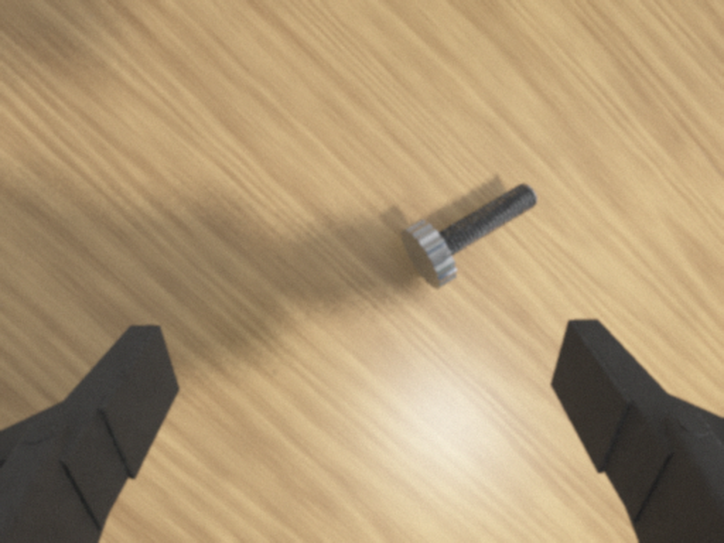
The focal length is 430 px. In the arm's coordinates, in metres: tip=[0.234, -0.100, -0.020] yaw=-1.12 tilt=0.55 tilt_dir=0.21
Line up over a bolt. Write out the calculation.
Bolt: pixel (461, 234)
Where the gripper would land: (341, 327)
Offset right in the picture ≈ 0.049 m
Offset up in the picture ≈ 0.039 m
Picture right, in the arm's axes = (cos(yaw), sin(yaw)) = (cos(-1.12), sin(-1.12)) = (0.436, -0.900)
Picture up, in the arm's axes = (-sin(yaw), cos(yaw)) = (0.900, 0.436)
Move = offset right × picture right + offset up × picture up = 0.049 × (0.436, -0.900) + 0.039 × (0.900, 0.436) = (0.056, -0.027) m
New position = tip + move = (0.234, -0.100) + (0.056, -0.027) = (0.290, -0.127) m
Length of the move = √(0.056² + (-0.027)²) = 0.062 m
Lined up to begin with (within 0.02 m)? 0.062 ≥ 0.02, so no
